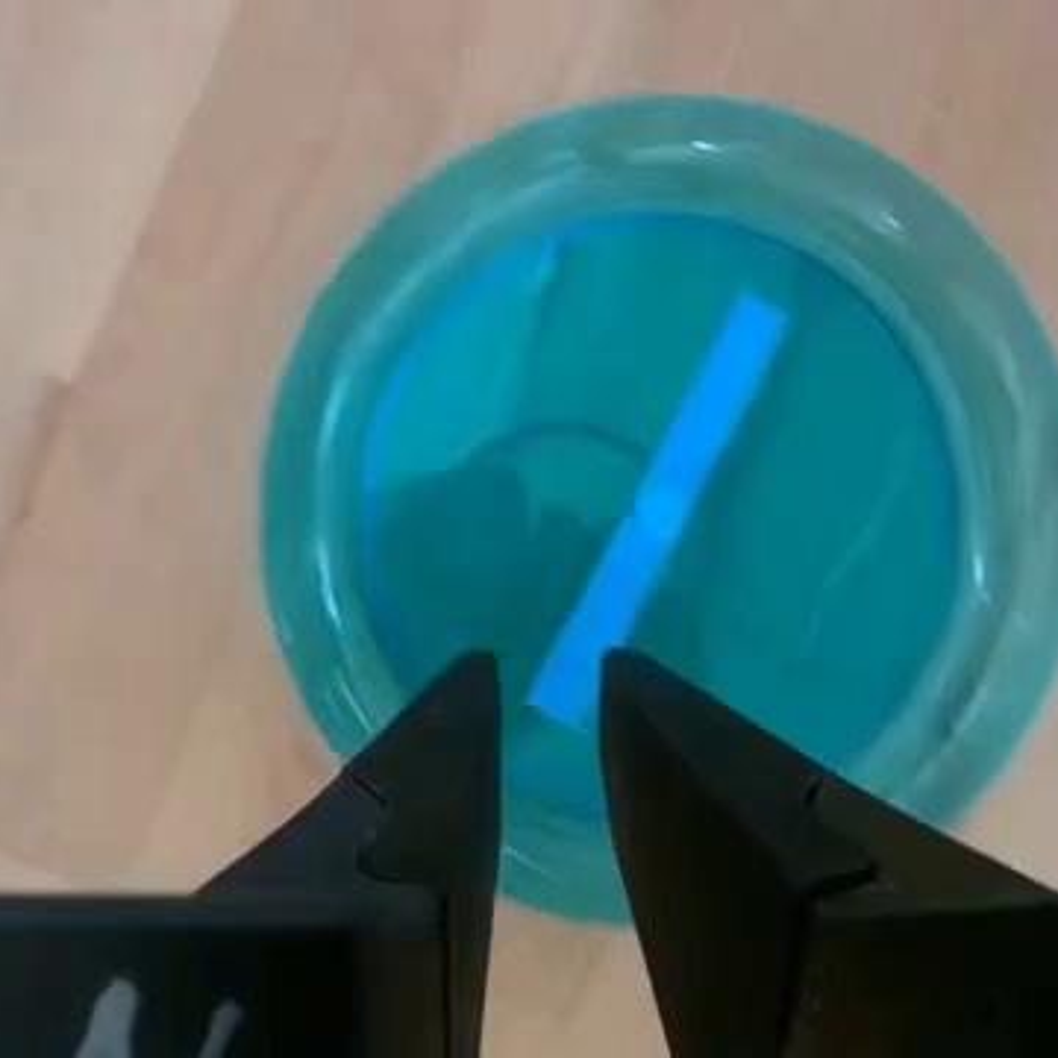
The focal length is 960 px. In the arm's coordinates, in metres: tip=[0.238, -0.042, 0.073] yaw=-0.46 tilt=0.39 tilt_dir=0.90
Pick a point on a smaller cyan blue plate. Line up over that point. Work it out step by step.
Smaller cyan blue plate: pixel (686, 504)
Spot straight below the gripper: (471, 647)
Offset right in the picture ≈ 0.043 m
Offset up in the picture ≈ 0.028 m
Picture right, in the arm's axes = (cos(yaw), sin(yaw)) = (cos(-0.46), sin(-0.46)) = (0.896, -0.444)
Picture up, in the arm's axes = (-sin(yaw), cos(yaw)) = (0.444, 0.896)
Move = offset right × picture right + offset up × picture up = 0.043 × (0.896, -0.444) + 0.028 × (0.444, 0.896) = (0.051, 0.006) m
Target = tip + move = (0.238, -0.042) + (0.051, 0.006) = (0.289, -0.036) m
Length of the move = √(0.051² + 0.006²) = 0.051 m
Lined up before moving (within 0.02 m)? 0.051 ≥ 0.02, so no
